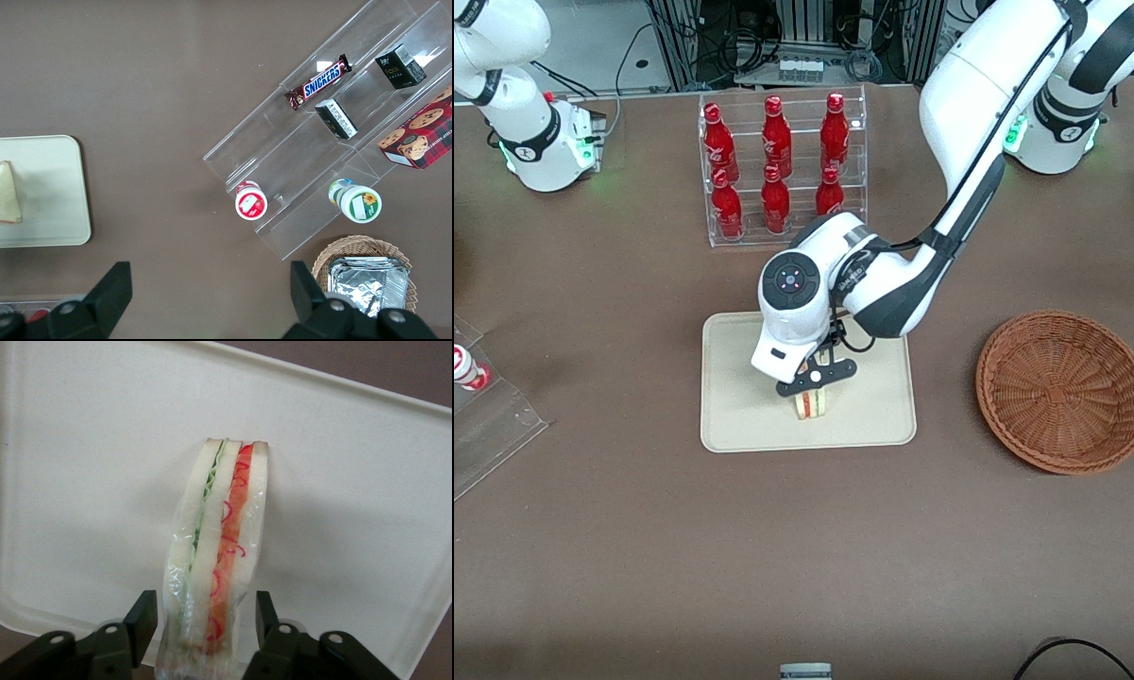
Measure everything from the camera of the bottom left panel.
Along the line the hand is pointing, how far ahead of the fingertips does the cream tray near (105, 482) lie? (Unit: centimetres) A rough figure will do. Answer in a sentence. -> The fingertips would draw level with the cream tray near (105, 482) after a forward move of 6 cm.
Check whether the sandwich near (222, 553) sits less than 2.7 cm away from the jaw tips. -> no
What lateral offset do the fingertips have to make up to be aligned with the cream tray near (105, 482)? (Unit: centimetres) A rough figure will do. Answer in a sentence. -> The arm's lateral step to align the jaws with the cream tray near (105, 482) is 8 cm to the left.
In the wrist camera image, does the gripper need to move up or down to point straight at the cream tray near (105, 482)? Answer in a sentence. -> For pointing at the cream tray near (105, 482), the required shift in the wrist image is up.
